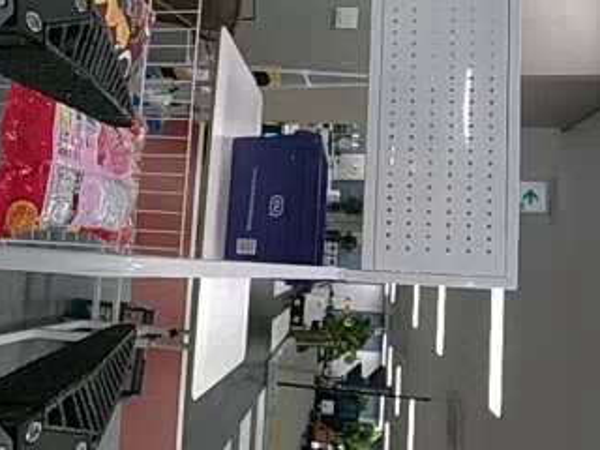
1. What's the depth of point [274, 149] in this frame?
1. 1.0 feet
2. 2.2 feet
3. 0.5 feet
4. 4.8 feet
4.
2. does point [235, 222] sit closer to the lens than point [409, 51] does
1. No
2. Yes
1.
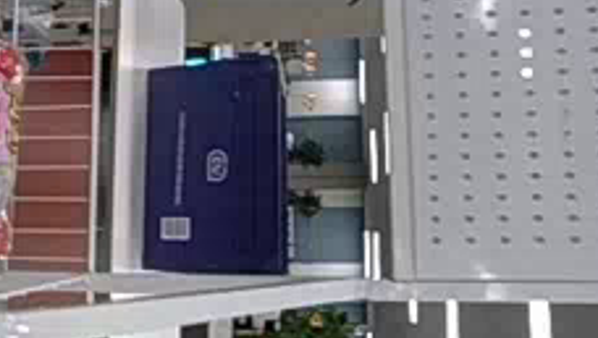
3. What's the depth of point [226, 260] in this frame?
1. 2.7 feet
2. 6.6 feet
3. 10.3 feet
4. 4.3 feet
4.
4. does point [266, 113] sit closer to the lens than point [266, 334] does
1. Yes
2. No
1.
